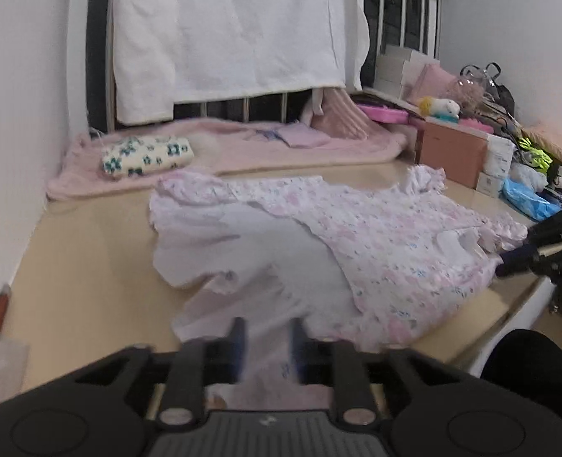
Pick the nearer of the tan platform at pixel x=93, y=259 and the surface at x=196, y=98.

the tan platform at pixel x=93, y=259

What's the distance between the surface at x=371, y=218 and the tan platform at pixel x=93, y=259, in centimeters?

34.8 centimeters

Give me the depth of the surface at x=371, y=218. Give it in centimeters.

41.1 centimeters

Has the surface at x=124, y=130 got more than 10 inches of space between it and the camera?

yes

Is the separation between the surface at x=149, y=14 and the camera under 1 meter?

yes

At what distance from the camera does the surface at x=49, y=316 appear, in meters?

0.205 meters

